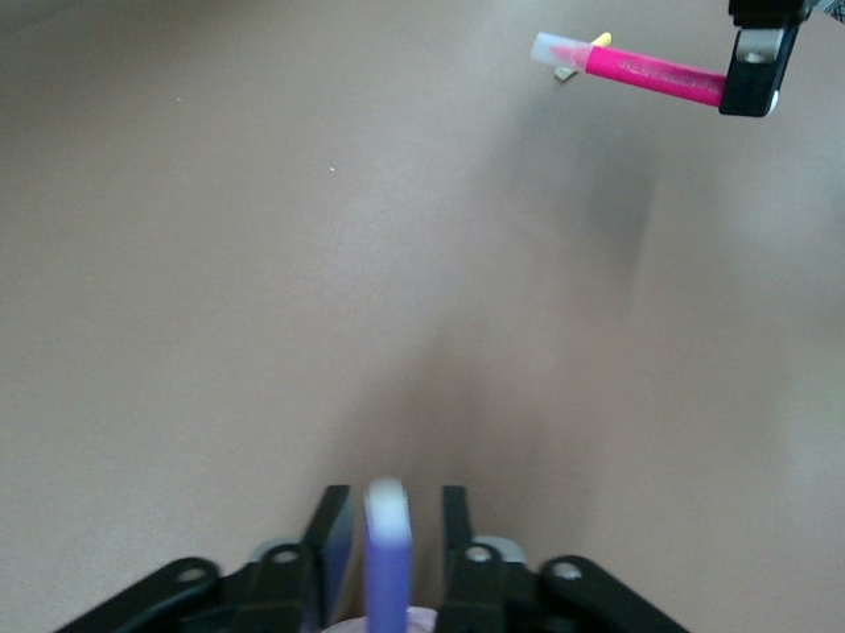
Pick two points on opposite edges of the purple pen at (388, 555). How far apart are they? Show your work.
True size: about 1.2 cm
Endpoints: (365, 555), (411, 555)
Size in the image = 411 - 365 = 46 px
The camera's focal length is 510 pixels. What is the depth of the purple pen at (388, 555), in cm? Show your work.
Depth = focal length * true size / size in the image = 510 * 1.2 / 46 = 13.3 cm
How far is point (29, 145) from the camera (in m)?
0.340
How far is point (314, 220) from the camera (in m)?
0.381
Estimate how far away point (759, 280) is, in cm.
50.6
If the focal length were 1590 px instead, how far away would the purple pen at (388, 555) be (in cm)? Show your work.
Depth = focal length * true size / size in the image = 1590 * 1.2 / 46 = 41.5 cm
